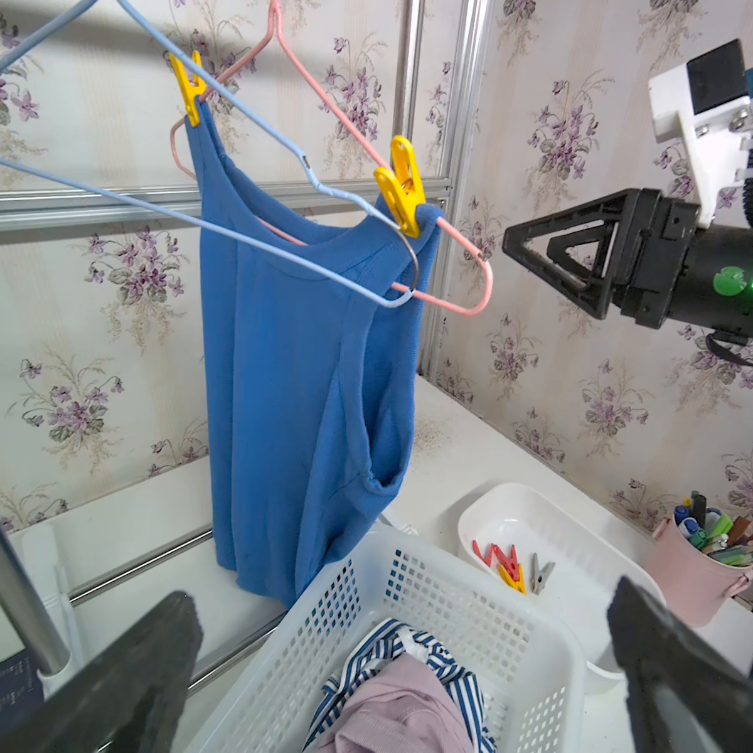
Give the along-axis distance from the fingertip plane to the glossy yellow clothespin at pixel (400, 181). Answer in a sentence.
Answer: The remaining forward travel before the fingers are even with the glossy yellow clothespin at pixel (400, 181) is 18.2 cm.
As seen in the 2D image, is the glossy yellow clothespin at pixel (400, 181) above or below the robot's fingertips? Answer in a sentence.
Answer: The glossy yellow clothespin at pixel (400, 181) appears above the robot's fingertips in the 2D image.
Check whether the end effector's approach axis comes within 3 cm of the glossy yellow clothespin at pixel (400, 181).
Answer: No.
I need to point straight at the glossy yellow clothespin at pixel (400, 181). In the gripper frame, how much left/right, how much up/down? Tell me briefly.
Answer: It's 0.4 cm left and 7.1 cm up.
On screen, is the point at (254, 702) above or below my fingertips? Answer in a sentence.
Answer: In the picture, the point at (254, 702) is below the fingertips.
